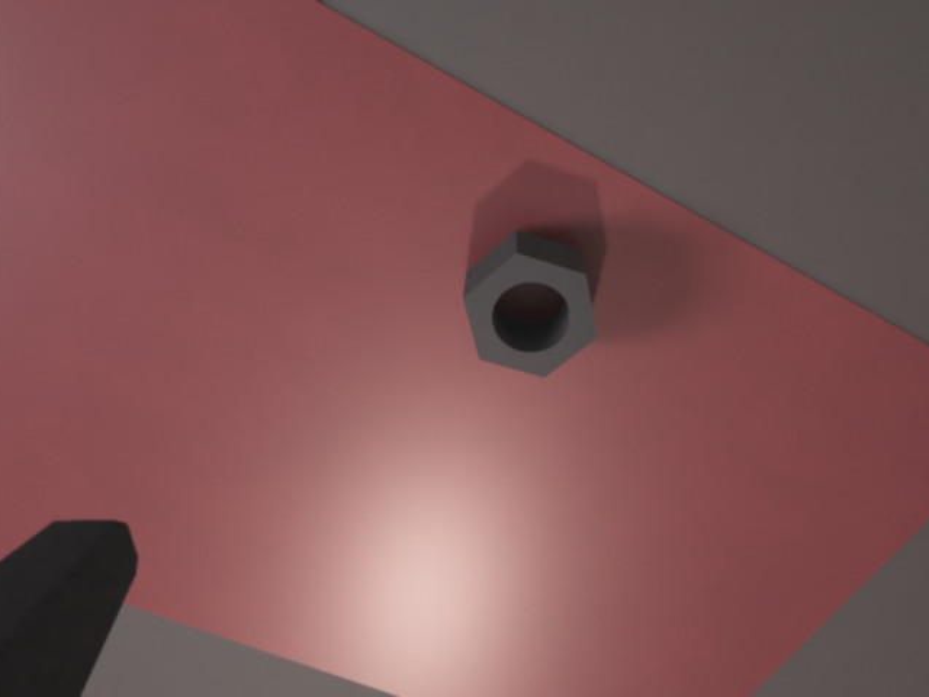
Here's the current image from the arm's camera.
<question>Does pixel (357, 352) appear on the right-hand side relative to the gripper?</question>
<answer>No</answer>
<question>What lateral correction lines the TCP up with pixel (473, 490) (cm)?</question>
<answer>Left by 2.7 centimeters</answer>
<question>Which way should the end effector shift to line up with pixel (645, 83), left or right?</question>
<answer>Right</answer>
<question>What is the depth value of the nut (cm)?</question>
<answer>~21.9 centimeters</answer>
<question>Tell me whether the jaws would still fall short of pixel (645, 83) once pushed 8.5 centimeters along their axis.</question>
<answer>Yes</answer>
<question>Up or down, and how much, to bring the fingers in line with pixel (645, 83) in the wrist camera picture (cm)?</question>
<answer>Up by 2.5 centimeters</answer>
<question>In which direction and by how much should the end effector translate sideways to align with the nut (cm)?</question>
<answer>Left by 0.8 centimeters</answer>
